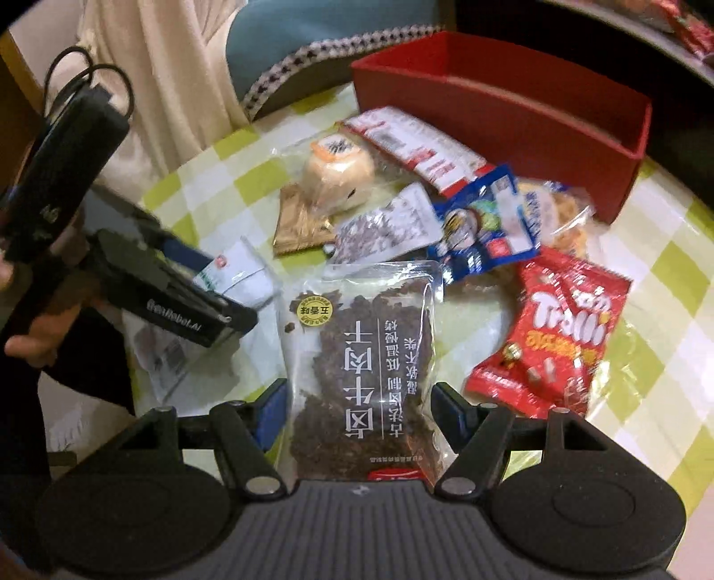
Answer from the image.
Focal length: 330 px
Say the depth of the surface at (511, 335). Report lengths in cm.
16.2
I need to know: is the surface at (263, 152) over 60 cm from the camera? Yes or no?
no
Which is nearer in depth, the surface at (282, 397) or the surface at (490, 155)?
surface at (282, 397)
please estimate depth for the surface at (594, 321)
Report lengths in cm.
15.4
The surface at (251, 218) vs the surface at (595, 352): is the first one nearer the camera? Yes or no?
no
How far do you reckon the surface at (511, 335) is from the surface at (594, 321)? Report lengths in cm.
5.4
